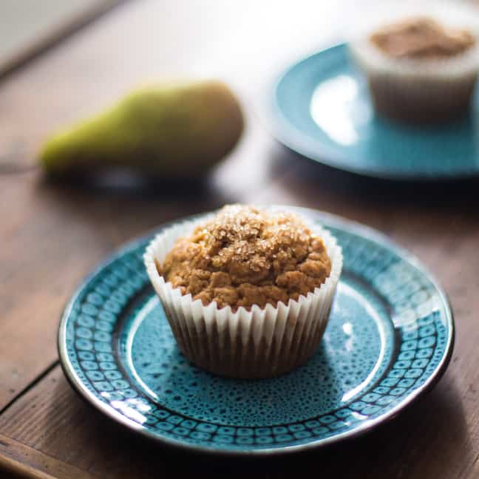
How wide should I open the fingers to get around the pleated cupcake wrapper at 242,326? Measure in centimetres.
It measures about 6.5 cm.
The muffin at 245,289 width? Measure in centimetres.
Just about 7.1 cm.
How distant is the pleated cupcake wrapper at 242,326 from the green pear at 152,132? Measure in centimetres.
~17.2 cm
Determine the length of the blue plate at 277,409. Measure in centimetres.
I'd say 14.8 cm.
